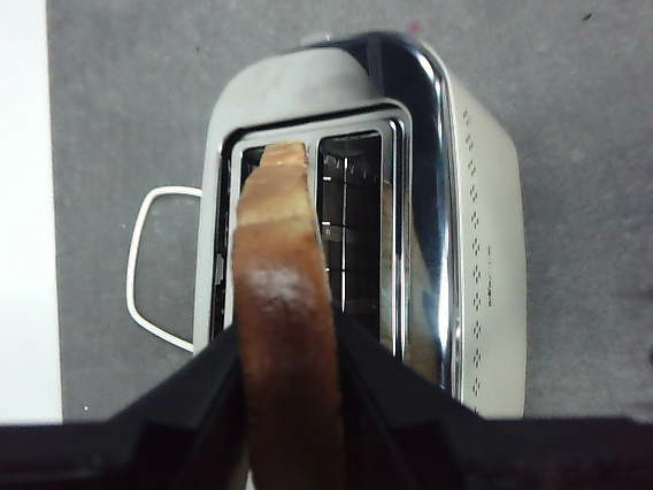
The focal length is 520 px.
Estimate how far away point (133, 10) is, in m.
0.659
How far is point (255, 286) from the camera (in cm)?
9.1
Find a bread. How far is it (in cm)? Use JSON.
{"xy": [281, 285], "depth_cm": 9.0}
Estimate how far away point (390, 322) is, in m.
0.236
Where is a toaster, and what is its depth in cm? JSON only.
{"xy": [414, 176], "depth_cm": 24.1}
